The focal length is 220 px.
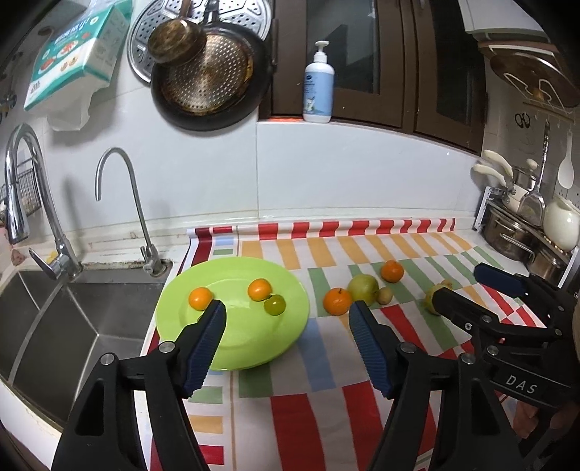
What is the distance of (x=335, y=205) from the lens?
0.489 m

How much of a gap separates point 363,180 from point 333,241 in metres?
0.154

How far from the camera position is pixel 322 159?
0.429m

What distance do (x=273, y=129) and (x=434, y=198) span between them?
0.465 metres

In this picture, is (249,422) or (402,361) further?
(249,422)

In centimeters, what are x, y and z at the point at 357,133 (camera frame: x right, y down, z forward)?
(14.7, -23.5, 40.6)

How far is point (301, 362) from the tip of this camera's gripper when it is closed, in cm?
15.0

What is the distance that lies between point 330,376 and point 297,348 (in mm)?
56

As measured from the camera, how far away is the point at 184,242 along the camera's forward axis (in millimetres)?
460

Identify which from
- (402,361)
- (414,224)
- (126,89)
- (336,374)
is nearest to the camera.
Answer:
(402,361)

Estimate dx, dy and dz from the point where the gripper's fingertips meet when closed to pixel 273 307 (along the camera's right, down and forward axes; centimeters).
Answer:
(-1.8, 4.6, 15.5)

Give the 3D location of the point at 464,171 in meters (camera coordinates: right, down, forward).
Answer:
(0.529, -0.223, 0.479)

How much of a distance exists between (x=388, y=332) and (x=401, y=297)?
0.953 ft

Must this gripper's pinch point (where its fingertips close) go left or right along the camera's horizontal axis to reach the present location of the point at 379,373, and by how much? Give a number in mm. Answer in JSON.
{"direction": "right", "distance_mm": 36}

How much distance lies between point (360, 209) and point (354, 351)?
1.136 ft

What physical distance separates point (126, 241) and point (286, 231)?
387 mm

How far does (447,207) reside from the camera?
1.759 ft

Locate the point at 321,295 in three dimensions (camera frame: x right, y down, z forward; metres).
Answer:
(0.054, 0.076, 0.341)

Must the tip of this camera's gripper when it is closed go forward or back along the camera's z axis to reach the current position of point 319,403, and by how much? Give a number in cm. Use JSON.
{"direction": "forward", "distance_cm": 6.2}

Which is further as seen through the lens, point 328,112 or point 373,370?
point 328,112

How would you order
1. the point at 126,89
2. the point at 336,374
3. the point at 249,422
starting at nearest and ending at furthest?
the point at 249,422 < the point at 336,374 < the point at 126,89

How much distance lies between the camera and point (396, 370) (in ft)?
0.216

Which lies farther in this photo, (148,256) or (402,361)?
(148,256)

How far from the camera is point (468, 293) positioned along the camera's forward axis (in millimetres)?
326

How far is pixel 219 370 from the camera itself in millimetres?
207

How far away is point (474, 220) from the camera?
563 millimetres

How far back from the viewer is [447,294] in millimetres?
117
